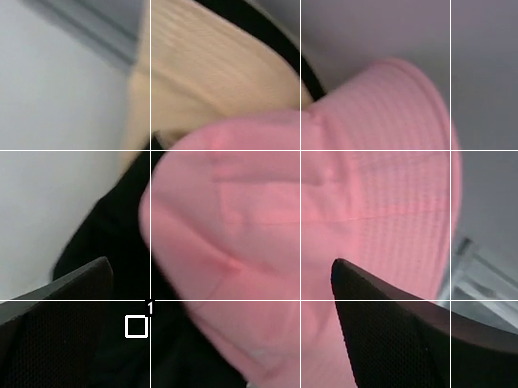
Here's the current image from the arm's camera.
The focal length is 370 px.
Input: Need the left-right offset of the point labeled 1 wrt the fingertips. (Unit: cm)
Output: 7.4 to the left
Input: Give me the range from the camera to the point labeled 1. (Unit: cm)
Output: 31.3
